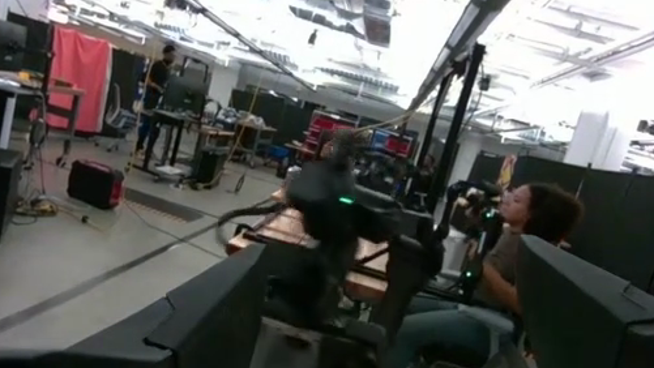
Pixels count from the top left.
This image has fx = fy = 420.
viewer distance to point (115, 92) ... 18.7 feet
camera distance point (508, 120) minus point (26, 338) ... 10.5 feet
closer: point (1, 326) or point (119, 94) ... Point (1, 326)
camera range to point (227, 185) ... 20.2 feet
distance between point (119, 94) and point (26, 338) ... 14.1 feet
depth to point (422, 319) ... 5.6 feet
